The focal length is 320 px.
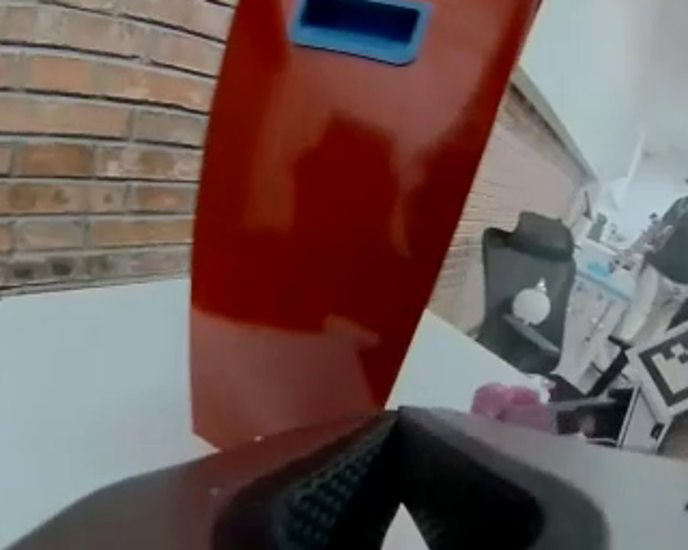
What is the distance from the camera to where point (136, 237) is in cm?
52.8

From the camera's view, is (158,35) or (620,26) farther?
(620,26)

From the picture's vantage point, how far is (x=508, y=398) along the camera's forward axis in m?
0.269

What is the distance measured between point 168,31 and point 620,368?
163.0cm

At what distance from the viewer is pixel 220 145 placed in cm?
20.3

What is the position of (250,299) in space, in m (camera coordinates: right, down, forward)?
(-0.067, 0.018, 0.233)

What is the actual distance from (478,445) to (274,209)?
171 millimetres

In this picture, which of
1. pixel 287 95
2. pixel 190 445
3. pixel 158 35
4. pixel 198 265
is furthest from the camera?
pixel 158 35

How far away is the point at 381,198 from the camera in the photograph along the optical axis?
0.574 ft

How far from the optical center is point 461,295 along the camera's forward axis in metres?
1.680

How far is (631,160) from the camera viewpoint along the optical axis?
246.1 centimetres

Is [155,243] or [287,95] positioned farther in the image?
[155,243]

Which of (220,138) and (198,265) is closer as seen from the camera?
(220,138)

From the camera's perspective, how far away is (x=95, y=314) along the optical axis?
466mm

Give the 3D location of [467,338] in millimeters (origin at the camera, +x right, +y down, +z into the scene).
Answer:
(271, 145, 680)

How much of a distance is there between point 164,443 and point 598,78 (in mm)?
2097

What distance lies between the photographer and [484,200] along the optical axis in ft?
4.301

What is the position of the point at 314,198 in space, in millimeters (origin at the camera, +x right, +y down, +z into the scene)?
(-18, -45, 189)

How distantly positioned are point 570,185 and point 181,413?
2.921 meters

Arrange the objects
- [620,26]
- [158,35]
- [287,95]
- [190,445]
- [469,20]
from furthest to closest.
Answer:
[620,26] → [158,35] → [190,445] → [287,95] → [469,20]

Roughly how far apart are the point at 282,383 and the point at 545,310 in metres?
1.130

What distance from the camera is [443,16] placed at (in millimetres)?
131

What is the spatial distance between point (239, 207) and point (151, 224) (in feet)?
1.384
